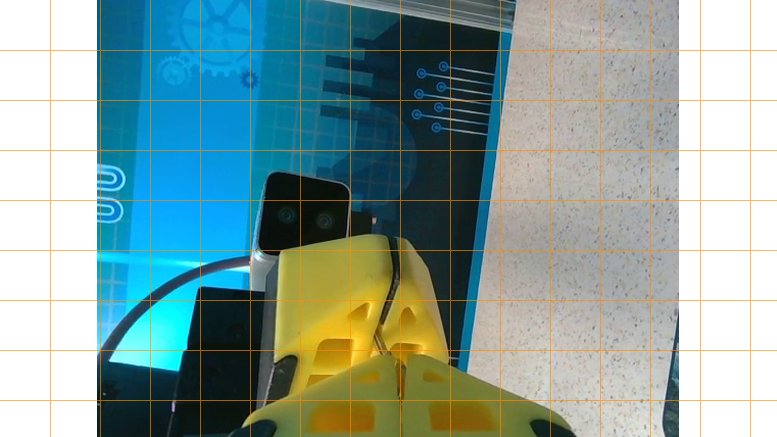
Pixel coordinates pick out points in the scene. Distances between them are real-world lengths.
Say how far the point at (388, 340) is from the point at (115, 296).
Roughly 75.1cm in a straight line.
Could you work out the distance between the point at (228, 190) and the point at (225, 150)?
About 6.8cm.
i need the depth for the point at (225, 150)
Somewhere near 69.1cm.
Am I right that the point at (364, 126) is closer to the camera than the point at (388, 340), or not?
nope
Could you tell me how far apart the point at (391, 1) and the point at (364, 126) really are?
About 21.5cm, straight-line.
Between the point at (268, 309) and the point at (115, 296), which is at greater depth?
The point at (115, 296) is deeper.
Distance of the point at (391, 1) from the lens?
I'd say 68.9cm.
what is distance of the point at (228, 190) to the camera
Approximately 69.6cm.
